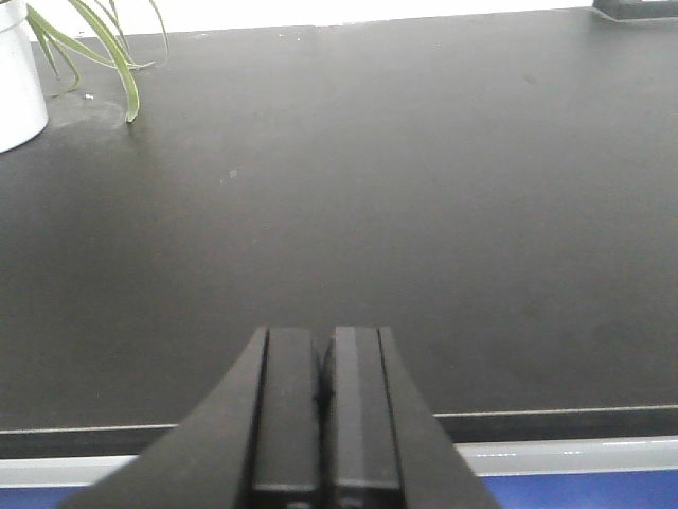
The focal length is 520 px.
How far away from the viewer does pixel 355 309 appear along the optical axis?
0.309 metres

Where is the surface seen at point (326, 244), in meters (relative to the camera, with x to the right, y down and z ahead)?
(0.000, 0.009, 0.368)

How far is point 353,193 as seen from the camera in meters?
0.419

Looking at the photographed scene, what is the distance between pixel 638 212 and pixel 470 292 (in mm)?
154

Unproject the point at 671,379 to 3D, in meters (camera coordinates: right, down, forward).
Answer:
(0.164, 0.071, 0.251)

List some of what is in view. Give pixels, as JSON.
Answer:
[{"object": "green plant", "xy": [131, 98]}]

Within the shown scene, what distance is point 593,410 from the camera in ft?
0.831

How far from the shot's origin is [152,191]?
17.47 inches

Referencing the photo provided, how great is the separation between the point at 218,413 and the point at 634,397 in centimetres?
24.8

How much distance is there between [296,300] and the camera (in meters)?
0.320

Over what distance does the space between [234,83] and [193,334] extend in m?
0.426

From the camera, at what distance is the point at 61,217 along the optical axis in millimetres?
421

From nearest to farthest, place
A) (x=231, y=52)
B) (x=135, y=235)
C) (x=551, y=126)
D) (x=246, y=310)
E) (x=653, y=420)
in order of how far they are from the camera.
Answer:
1. (x=653, y=420)
2. (x=246, y=310)
3. (x=135, y=235)
4. (x=551, y=126)
5. (x=231, y=52)

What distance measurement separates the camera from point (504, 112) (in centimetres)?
52.0

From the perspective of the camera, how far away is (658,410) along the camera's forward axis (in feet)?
0.830

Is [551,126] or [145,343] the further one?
[551,126]

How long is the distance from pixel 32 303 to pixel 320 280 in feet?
0.616

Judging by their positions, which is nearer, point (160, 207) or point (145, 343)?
point (145, 343)
